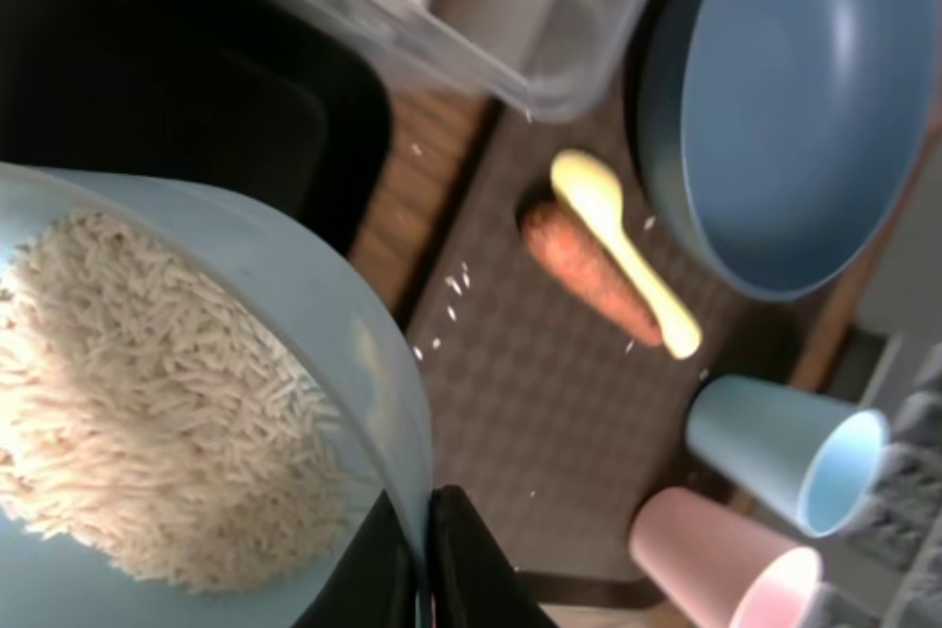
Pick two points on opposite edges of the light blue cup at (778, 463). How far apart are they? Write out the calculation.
True span ~ 6.7 cm
Edge pixels: (768, 503), (798, 390)
Span in pixels = sqrt((798 - 768)**2 + (503 - 390)**2) = 117 px
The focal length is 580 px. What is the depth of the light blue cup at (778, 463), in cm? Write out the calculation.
Distance = focal length * true span / span in pixels = 580 * 6.7 / 117 = 33.2 cm
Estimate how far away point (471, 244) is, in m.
0.267
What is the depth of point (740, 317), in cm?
37.8
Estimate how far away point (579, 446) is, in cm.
33.8
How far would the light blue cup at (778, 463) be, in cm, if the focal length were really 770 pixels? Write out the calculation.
Distance = focal length * true span / span in pixels = 770 * 6.7 / 117 = 44.1 cm
